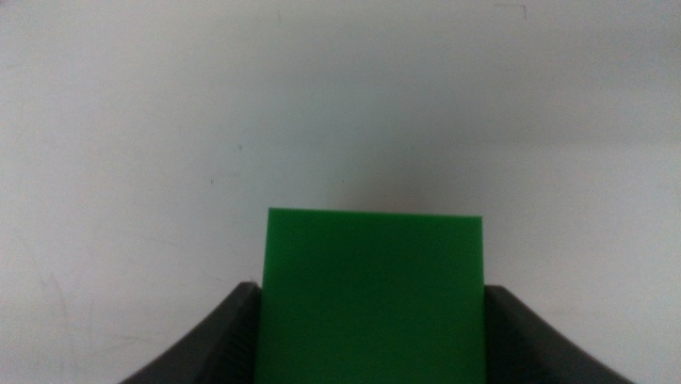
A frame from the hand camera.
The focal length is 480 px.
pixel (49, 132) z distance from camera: 22.6 cm
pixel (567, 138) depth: 21.8 cm
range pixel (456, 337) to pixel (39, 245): 19.2 cm
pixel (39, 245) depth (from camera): 21.3 cm
